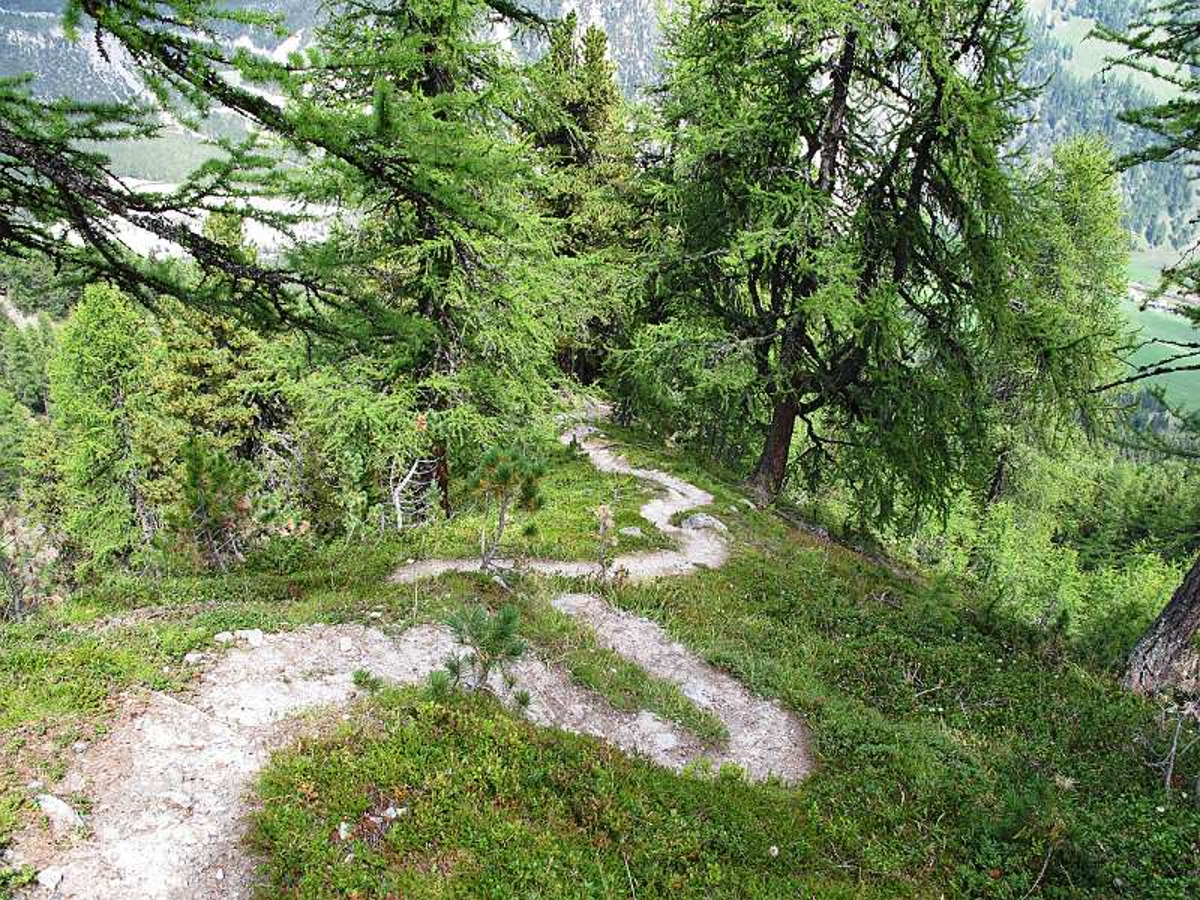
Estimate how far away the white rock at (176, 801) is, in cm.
531.2
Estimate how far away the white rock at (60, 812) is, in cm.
492.6
